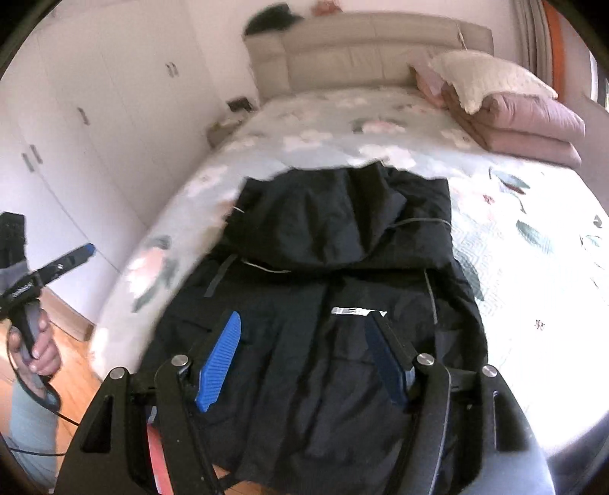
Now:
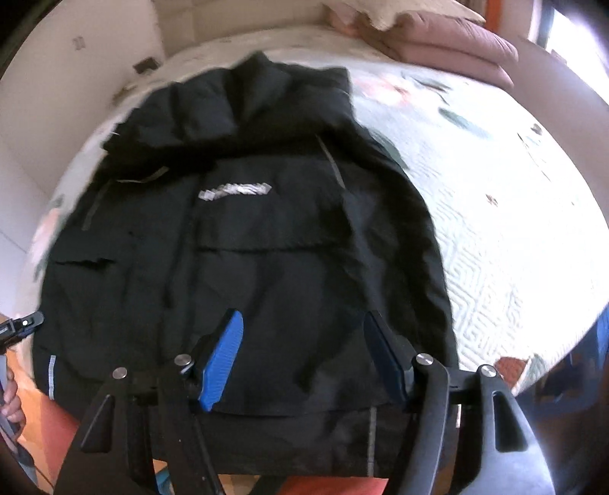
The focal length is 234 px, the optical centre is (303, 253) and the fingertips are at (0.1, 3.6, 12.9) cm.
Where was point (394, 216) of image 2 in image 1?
[464, 349]
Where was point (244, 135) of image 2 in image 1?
[369, 262]
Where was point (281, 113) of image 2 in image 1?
[400, 248]
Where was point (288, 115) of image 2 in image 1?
[405, 252]
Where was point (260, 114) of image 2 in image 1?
[383, 244]
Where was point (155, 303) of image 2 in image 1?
[291, 386]
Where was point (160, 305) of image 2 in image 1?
[294, 389]
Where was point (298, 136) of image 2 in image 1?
[409, 268]
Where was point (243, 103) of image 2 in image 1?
[370, 231]
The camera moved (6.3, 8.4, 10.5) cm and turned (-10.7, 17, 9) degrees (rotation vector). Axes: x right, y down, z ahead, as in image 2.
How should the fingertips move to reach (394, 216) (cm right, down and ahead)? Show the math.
Same point in image 1: (464, 349)
Lens distortion: too large to triangulate
Depth ≈ 20.8 cm
Right of the camera ≈ 8.6 cm
Down from the camera ≈ -3.5 cm
Offset = (right, down, depth) − fingertips = (8.6, -3.5, 20.8) − (0.1, 3.6, 12.9) = (8.5, -7.1, 7.9) cm
Between the fingers? no
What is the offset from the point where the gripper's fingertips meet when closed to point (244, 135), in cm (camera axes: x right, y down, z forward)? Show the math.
Same point in image 1: (369, 262)
Lens distortion: too large to triangulate
Depth ≈ 24.7 cm
Right of the camera ≈ -7.1 cm
Down from the camera ≈ -14.1 cm
Offset = (right, down, depth) − fingertips = (-7.1, -14.1, 24.7) − (0.1, 3.6, 12.9) = (-7.2, -17.7, 11.8) cm
Between the fingers? no
